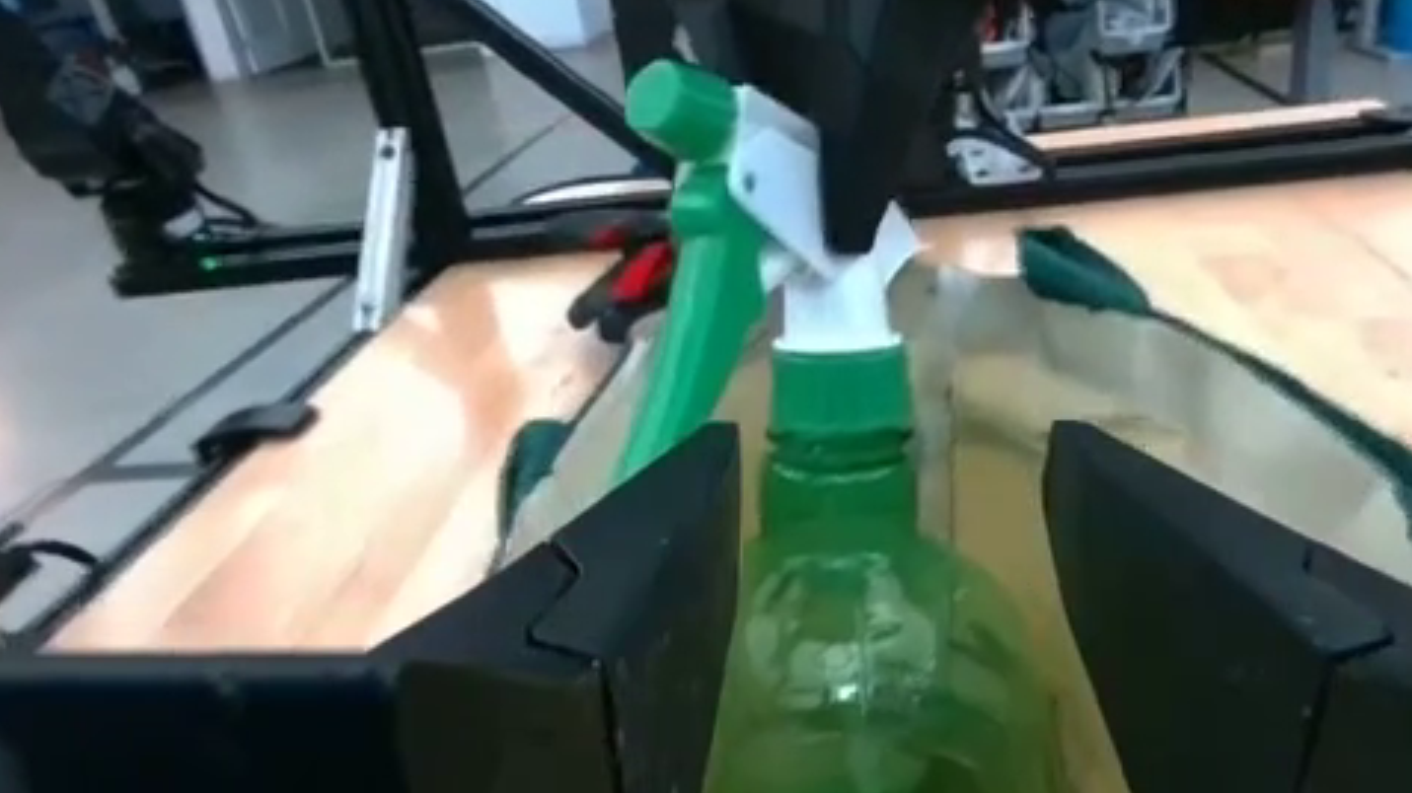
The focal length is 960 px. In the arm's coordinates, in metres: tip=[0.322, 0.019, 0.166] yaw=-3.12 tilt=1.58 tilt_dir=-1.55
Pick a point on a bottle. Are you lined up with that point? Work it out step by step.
Bottle: pixel (851, 616)
Spot straight below the gripper: below the image
Offset right in the image ≈ -0.009 m
Offset up in the image ≈ 0.049 m
Image right, in the arm's axes = (cos(yaw), sin(yaw)) = (cos(-3.12), sin(-3.12)) = (-1.000, -0.022)
Image up, in the arm's axes = (-sin(yaw), cos(yaw)) = (0.022, -1.000)
Move = offset right × image right + offset up × image up = -0.009 × (-1.000, -0.022) + 0.049 × (0.022, -1.000) = (0.010, -0.049) m
Goal = tip + move = (0.322, 0.019) + (0.010, -0.049) = (0.332, -0.030) m
Length of the move = √(0.010² + (-0.049)²) = 0.050 m
Lined up (within 0.02 m)? 0.050 ≥ 0.02, so no
